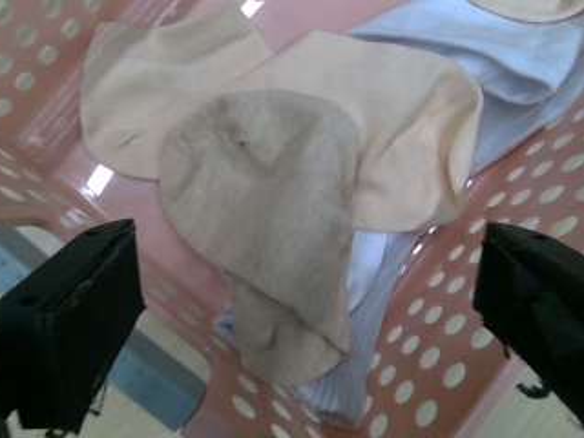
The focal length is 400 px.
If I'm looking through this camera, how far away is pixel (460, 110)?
approximately 17.7 centimetres
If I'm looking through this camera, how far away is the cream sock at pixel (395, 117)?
approximately 17.5 centimetres
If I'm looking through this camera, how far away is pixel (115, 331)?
approximately 8.1 centimetres
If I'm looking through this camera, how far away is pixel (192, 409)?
approximately 10.7 centimetres
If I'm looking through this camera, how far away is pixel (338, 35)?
approximately 17.9 centimetres
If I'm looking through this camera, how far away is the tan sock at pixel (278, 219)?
approximately 14.5 centimetres
